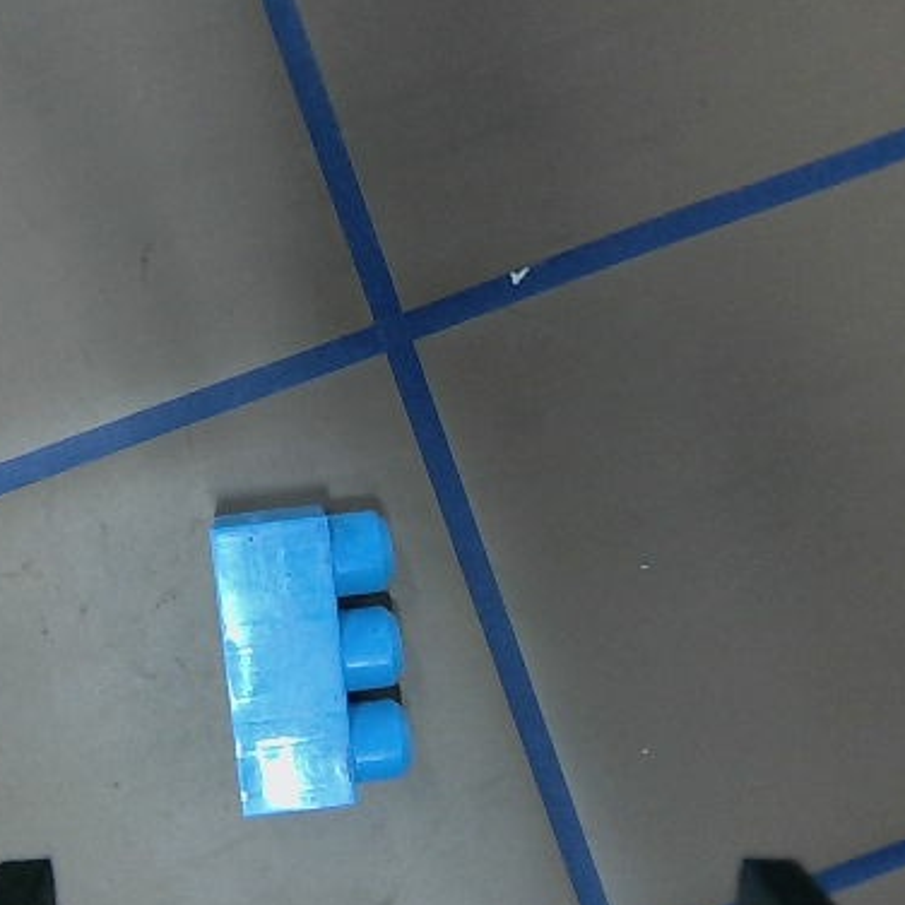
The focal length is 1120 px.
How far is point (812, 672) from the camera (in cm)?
39.4
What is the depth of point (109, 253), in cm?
36.8
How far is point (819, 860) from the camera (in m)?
0.401
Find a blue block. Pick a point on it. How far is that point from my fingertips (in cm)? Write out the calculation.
Where the fingertips would meet: pixel (403, 879), depth ≈ 16.0 cm
Blue block: pixel (297, 653), depth ≈ 35.2 cm
Forward = object depth - fingertip depth = 35.2 - 16.0 = 19.2 cm
Right of the fingertips ≈ -1.9 cm
Down from the fingertips ≈ -0.2 cm
Total distance = √(forward² + right² + down²) = √(19.2² + (-1.9)² + (-0.2)²) = 19.3 cm
